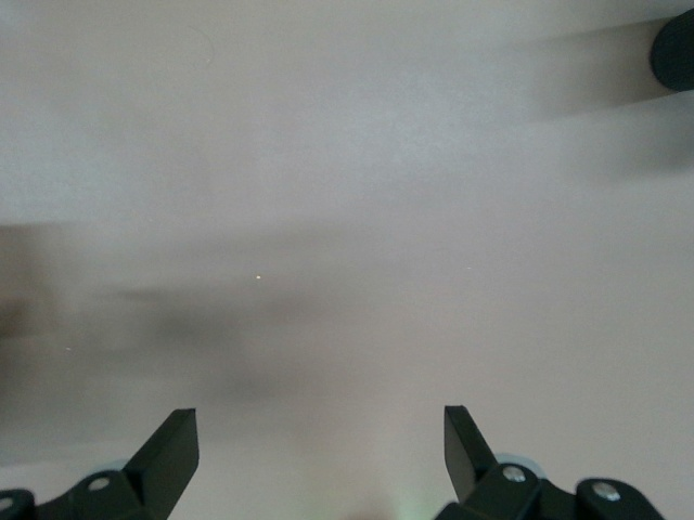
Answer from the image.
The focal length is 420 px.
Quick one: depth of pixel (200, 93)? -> 55.9 centimeters
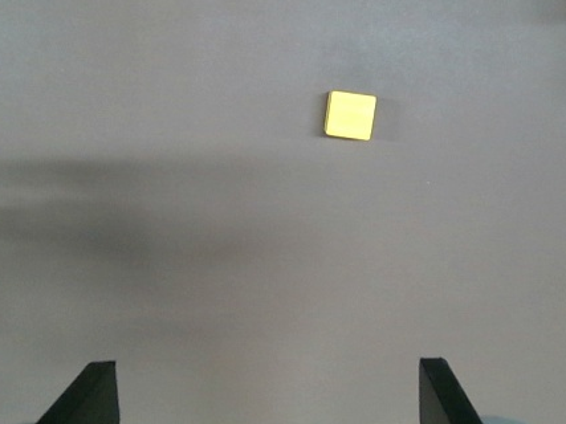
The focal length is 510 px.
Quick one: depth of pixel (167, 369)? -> 70.1 centimeters
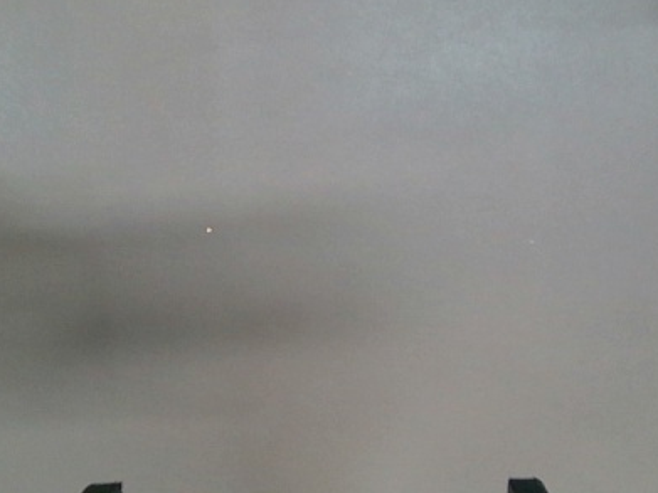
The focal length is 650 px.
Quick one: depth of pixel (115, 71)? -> 60.1 centimeters
